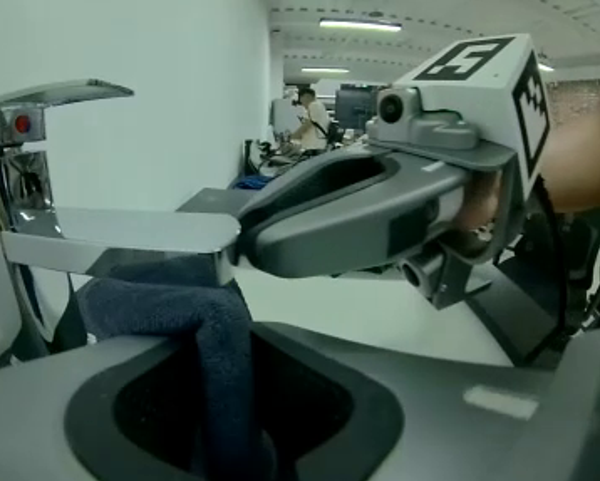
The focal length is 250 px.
distance from camera to the point at [32, 285]? A rough figure will do. Answer in a sentence.
=> I'd estimate 0.08 m.
Please report the distance between the lens and the point at [339, 267]. A rough figure will do. Tell me briefly.
=> Depth: 0.11 m.
0.16 m: is the point at [250, 237] farther than that from the camera? Yes or no?
=> No.
distance the point at [210, 304] and the point at [339, 267]
A rough figure will do. Tell me briefly.
=> Close to 0.05 m.
Farther one, the point at [210, 304] or the point at [148, 25]? Answer in a sentence.
=> The point at [148, 25] is further.
